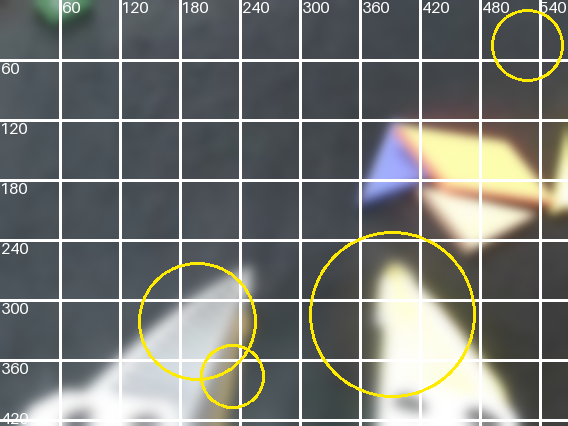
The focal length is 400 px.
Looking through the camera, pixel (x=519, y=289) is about 17 centimetres away.
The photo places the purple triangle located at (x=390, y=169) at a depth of 18 centimetres.
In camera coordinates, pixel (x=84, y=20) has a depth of 25 centimetres.
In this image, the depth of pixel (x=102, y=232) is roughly 19 centimetres.
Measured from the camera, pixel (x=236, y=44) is 23 centimetres away.
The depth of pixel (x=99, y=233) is 19 centimetres.
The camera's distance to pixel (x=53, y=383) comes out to 16 centimetres.
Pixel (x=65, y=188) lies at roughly 20 centimetres from the camera.
